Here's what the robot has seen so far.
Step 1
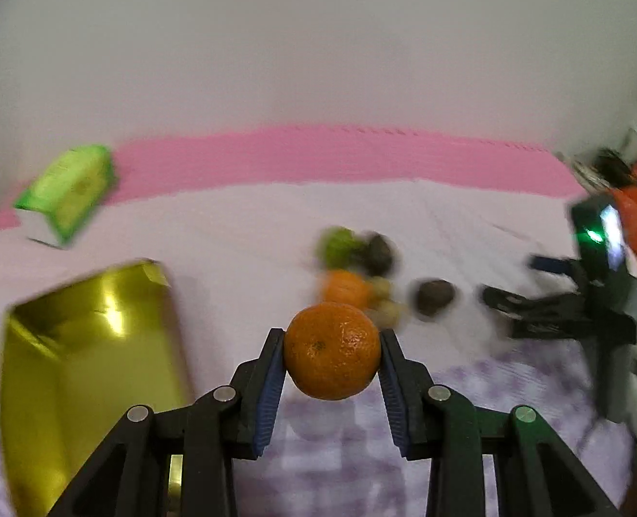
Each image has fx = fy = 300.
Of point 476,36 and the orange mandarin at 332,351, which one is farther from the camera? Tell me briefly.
Point 476,36 is deeper.
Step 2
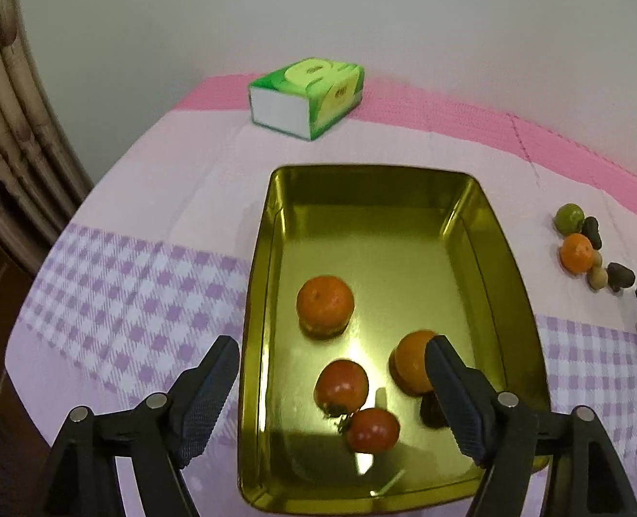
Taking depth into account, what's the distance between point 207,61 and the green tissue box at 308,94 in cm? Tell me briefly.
Close to 34.7 cm.
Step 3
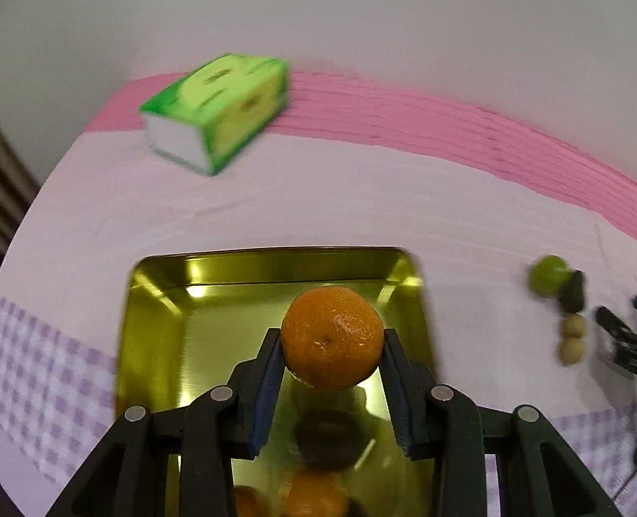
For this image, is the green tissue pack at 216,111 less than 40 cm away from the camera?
yes
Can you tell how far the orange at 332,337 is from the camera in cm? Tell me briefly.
Its depth is about 10.1 cm.
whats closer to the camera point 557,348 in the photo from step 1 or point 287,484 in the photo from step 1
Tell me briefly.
It looks like point 287,484 in the photo from step 1 is nearer.
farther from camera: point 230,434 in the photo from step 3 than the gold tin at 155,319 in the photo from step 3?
no
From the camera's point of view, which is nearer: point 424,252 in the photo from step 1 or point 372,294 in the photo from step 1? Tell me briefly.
The nearer one is point 372,294 in the photo from step 1.
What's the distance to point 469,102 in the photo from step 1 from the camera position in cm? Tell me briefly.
44.6 cm from the camera.
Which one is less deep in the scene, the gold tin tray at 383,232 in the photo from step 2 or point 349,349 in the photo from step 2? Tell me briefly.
That's point 349,349 in the photo from step 2.
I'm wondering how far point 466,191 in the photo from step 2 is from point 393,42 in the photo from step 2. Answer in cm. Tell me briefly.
Somewhere around 32.6 cm.
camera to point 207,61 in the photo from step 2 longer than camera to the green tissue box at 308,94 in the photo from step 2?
yes
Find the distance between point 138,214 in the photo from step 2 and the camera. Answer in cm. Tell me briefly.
27.3 cm or so.
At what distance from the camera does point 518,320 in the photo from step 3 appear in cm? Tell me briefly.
20.0 cm from the camera.
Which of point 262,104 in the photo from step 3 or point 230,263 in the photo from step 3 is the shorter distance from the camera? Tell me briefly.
Should be point 230,263 in the photo from step 3.
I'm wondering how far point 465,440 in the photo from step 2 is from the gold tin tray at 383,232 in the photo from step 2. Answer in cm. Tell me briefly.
20.0 cm or so.
